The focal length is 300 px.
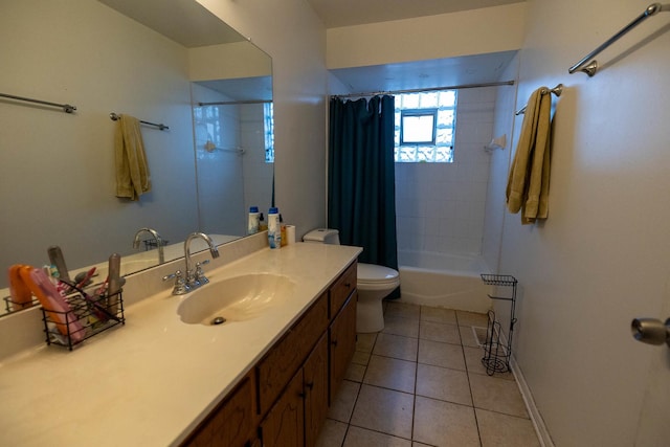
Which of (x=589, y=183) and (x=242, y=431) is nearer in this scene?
(x=242, y=431)

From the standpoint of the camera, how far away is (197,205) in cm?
133

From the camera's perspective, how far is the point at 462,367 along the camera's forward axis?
6.31 feet

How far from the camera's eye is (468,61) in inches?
92.1

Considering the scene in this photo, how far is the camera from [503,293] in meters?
2.26

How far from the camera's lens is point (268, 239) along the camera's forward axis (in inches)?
70.1

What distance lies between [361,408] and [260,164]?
4.80 ft

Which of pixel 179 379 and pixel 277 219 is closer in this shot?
pixel 179 379

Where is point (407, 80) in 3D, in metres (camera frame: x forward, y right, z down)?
(2.79, 0.69, -1.35)

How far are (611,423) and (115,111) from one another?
186 cm

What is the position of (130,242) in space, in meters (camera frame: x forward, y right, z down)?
(1.03, -0.71, 0.07)

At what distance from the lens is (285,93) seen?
1923 mm

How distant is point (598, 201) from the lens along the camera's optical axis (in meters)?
1.07

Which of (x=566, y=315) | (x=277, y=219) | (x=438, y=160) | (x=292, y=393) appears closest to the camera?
(x=292, y=393)

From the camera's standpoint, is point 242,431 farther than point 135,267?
No

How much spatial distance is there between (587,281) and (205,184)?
1616 mm

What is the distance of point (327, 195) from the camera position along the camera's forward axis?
2.73 metres

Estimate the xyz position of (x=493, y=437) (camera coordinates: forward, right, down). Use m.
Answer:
(1.43, 0.76, 1.03)

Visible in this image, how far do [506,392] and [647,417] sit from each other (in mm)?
1206

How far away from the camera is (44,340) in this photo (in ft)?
2.52

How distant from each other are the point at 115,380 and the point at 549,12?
2441 millimetres

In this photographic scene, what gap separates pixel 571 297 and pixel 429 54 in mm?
1952

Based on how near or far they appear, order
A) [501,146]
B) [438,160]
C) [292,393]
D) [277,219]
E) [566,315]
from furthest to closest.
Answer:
[438,160] > [501,146] > [277,219] > [566,315] > [292,393]
